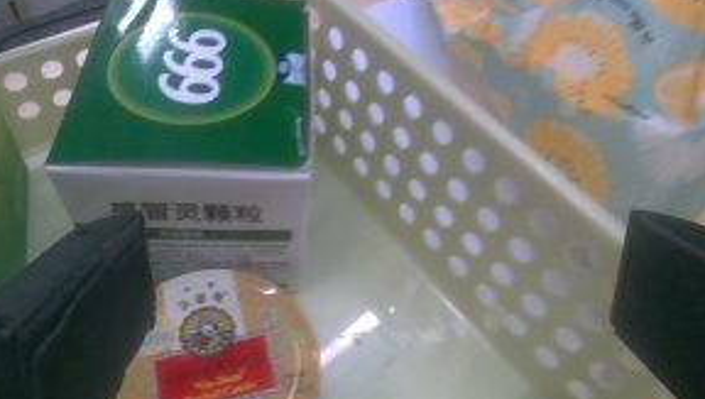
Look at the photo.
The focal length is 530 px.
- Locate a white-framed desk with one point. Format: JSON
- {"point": null}
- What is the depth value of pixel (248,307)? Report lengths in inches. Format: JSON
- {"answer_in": 7}
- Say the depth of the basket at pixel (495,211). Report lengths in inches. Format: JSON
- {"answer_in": 7}
